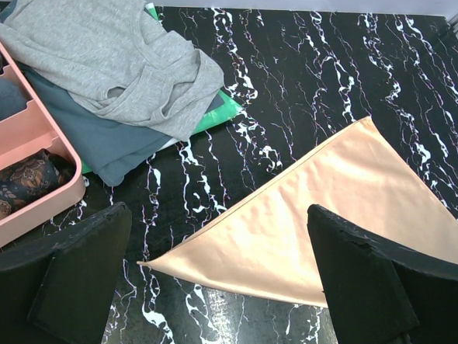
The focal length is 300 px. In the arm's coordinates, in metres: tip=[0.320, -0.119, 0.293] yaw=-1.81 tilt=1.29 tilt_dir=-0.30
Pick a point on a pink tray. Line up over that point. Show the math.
Pink tray: at (17, 137)
Going straight down, the gripper lands at: (177, 269)
Error right in the image ≈ -0.222 m
Error up in the image ≈ 0.153 m
Image right, in the arm's axes = (cos(yaw), sin(yaw)) = (cos(-1.81), sin(-1.81)) = (-0.237, -0.972)
Image up, in the arm's axes = (-sin(yaw), cos(yaw)) = (0.972, -0.237)
Move = error right × image right + error up × image up = -0.222 × (-0.237, -0.972) + 0.153 × (0.972, -0.237) = (0.201, 0.180) m
New position = tip + move = (0.320, -0.119) + (0.201, 0.180) = (0.521, 0.061) m
Distance to move = √(0.201² + 0.180²) = 0.270 m
Already lined up (within 0.02 m)? 0.270 ≥ 0.02, so no
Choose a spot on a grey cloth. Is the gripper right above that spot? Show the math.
Grey cloth: at (88, 36)
Going straight down, the gripper lands at: (177, 269)
Error right in the image ≈ -0.158 m
Error up in the image ≈ 0.315 m
Image right, in the arm's axes = (cos(yaw), sin(yaw)) = (cos(-1.81), sin(-1.81)) = (-0.237, -0.972)
Image up, in the arm's axes = (-sin(yaw), cos(yaw)) = (0.972, -0.237)
Move = error right × image right + error up × image up = -0.158 × (-0.237, -0.972) + 0.315 × (0.972, -0.237) = (0.344, 0.079) m
New position = tip + move = (0.320, -0.119) + (0.344, 0.079) = (0.664, -0.040) m
Distance to move = √(0.344² + 0.079²) = 0.353 m
Lined up (within 0.02 m)? 0.353 ≥ 0.02, so no
